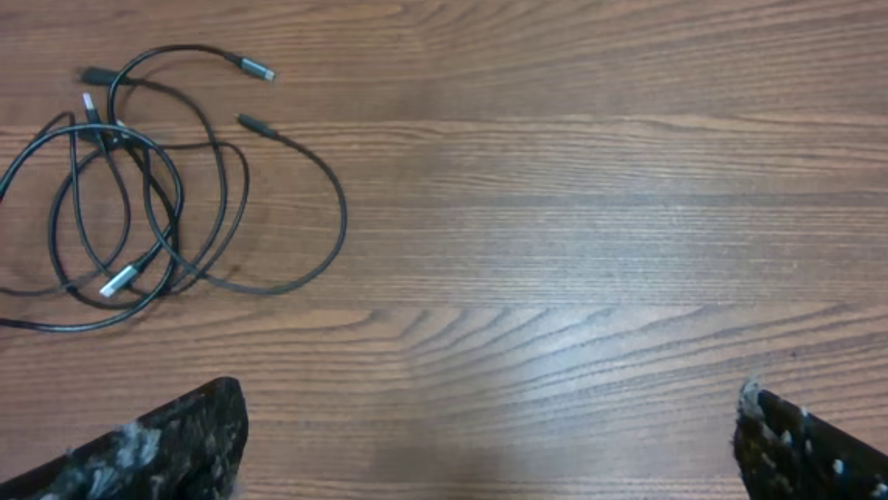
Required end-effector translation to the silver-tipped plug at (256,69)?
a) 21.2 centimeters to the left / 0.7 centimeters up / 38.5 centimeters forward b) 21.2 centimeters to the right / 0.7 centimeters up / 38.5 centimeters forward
a) 21.2 centimeters to the left / 0.7 centimeters up / 38.5 centimeters forward
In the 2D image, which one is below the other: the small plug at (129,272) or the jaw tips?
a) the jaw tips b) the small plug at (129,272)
a) the jaw tips
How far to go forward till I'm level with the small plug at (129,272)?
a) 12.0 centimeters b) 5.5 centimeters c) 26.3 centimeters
c) 26.3 centimeters
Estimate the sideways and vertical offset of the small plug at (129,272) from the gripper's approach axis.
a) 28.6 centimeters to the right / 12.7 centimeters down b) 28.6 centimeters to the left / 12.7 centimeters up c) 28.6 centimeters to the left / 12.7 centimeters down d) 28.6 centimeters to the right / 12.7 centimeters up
c) 28.6 centimeters to the left / 12.7 centimeters down
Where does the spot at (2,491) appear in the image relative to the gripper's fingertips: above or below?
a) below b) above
a) below
